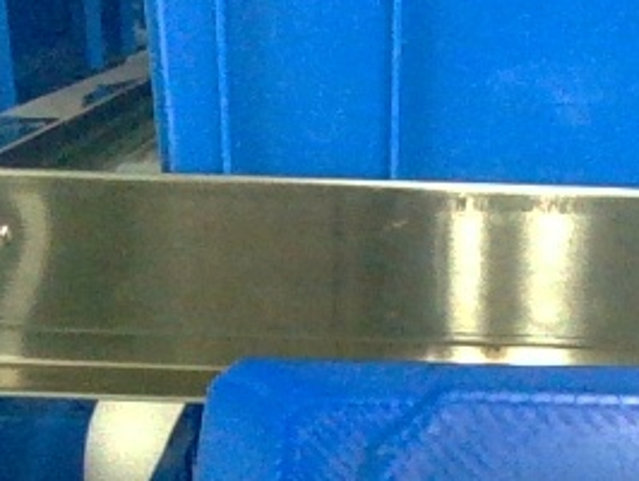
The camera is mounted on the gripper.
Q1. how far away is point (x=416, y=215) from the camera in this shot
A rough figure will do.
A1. 0.37 m

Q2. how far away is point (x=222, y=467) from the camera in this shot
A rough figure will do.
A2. 0.07 m

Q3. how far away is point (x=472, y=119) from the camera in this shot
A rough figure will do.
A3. 0.38 m

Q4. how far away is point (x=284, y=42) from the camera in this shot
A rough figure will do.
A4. 0.37 m

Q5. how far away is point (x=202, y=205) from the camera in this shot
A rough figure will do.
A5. 0.37 m

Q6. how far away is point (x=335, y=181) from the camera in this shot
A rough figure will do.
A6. 0.37 m

